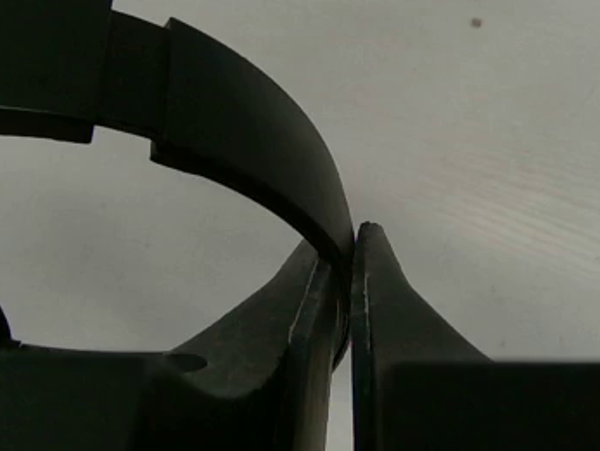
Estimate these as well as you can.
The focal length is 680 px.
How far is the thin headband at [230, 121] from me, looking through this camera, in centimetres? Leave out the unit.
9.4
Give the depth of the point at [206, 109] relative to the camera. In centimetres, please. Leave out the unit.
9.2
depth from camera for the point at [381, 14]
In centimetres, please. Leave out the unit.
39.3
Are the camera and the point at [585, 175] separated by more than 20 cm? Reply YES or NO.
YES
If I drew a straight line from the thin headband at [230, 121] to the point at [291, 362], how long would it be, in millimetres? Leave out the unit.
34
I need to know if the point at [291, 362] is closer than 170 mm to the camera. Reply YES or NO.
YES
